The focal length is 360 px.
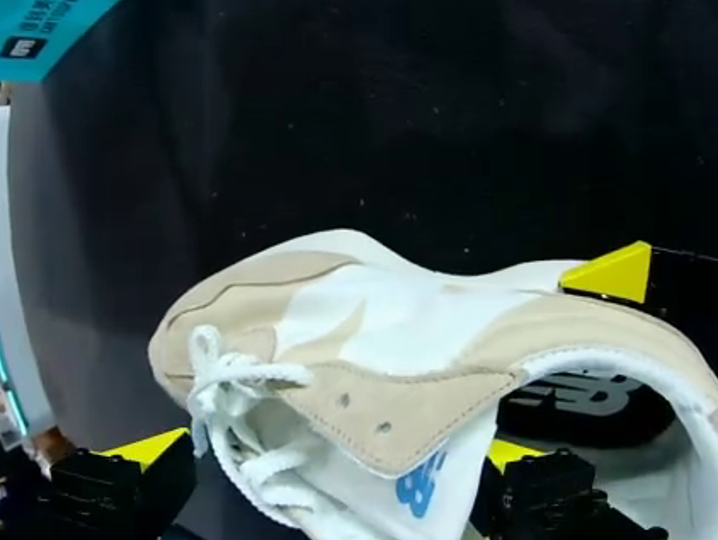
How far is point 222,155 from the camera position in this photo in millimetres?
213

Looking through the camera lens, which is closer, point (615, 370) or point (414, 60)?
point (615, 370)

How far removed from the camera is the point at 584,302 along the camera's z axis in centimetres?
10.1

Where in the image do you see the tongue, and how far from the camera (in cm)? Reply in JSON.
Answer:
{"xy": [415, 482], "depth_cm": 8.2}

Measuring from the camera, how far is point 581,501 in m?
0.06

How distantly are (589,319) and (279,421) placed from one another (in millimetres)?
112

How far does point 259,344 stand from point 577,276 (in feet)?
0.40

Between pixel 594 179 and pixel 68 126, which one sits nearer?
pixel 594 179

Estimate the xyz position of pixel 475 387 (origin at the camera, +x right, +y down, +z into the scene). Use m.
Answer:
(0.029, 0.028, 0.082)

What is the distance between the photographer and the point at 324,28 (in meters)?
0.17

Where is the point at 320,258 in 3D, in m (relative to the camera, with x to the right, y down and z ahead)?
(-0.018, -0.006, 0.166)

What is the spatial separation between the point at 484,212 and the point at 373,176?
5.8cm

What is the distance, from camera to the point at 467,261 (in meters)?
0.17

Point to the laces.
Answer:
[233, 384]

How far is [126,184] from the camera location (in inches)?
10.13

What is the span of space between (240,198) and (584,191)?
0.19 meters

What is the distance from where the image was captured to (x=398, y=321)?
12.0 cm

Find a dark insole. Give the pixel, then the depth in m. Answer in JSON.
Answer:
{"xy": [591, 402], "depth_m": 0.120}

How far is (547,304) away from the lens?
10.4 centimetres
